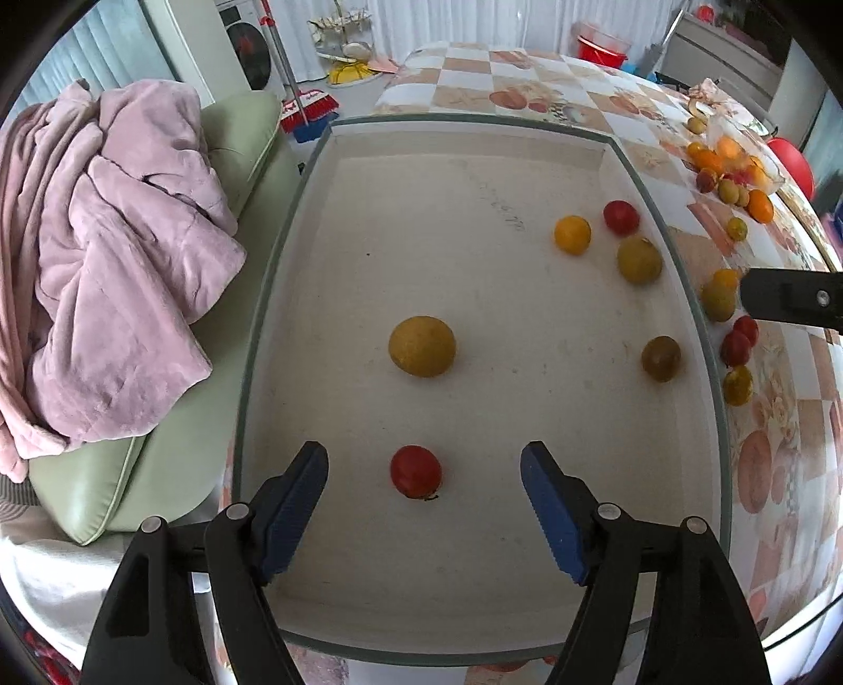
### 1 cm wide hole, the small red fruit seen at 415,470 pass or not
no

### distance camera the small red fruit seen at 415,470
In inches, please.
4.6

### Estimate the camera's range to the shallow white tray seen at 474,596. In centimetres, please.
11.1

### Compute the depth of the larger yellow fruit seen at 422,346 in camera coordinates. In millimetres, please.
126

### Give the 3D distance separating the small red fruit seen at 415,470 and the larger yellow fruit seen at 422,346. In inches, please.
1.9

